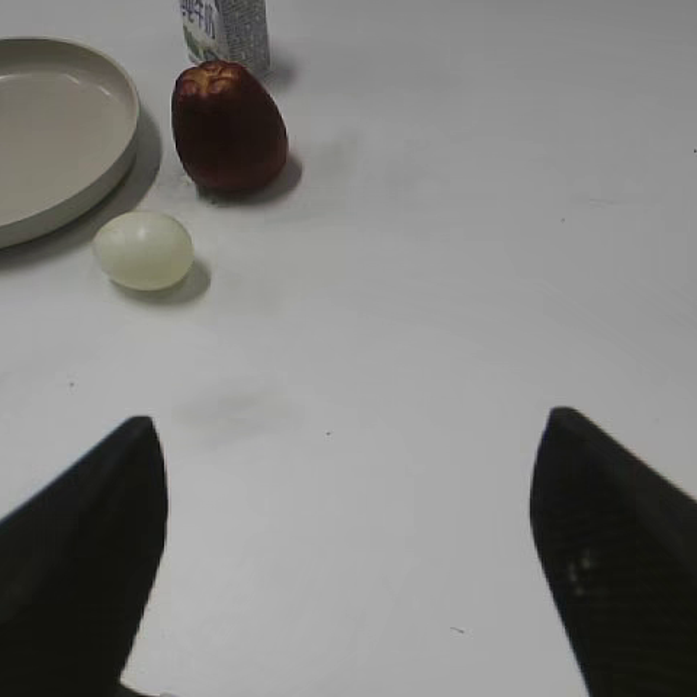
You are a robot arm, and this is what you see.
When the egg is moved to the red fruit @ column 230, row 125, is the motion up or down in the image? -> Up
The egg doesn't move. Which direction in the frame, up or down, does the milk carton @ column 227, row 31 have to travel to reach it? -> Down
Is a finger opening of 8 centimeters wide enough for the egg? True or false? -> True
